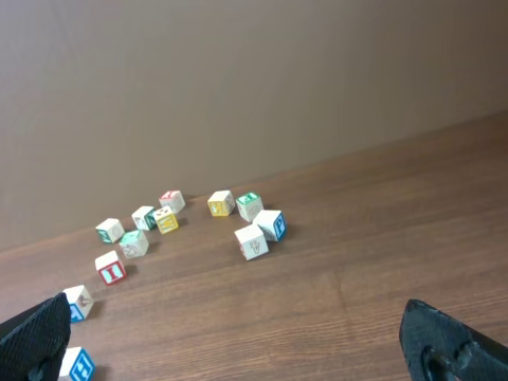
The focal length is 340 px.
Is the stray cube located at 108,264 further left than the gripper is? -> Yep
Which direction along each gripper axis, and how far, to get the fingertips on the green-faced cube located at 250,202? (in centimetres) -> Right: 1.8 centimetres, down: 15.4 centimetres, forward: 37.6 centimetres
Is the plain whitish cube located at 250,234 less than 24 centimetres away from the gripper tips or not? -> Nope
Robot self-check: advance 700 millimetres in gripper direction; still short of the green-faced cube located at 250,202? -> Nope
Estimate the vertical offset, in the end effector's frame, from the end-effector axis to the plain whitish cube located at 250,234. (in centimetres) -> Down: 15.5 centimetres
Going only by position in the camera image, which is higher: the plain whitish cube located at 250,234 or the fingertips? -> The plain whitish cube located at 250,234
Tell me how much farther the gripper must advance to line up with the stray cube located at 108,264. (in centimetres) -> 30.5 centimetres
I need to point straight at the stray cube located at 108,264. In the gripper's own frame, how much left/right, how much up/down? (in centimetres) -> Left: 17.3 centimetres, down: 21.1 centimetres
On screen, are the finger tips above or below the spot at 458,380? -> Above
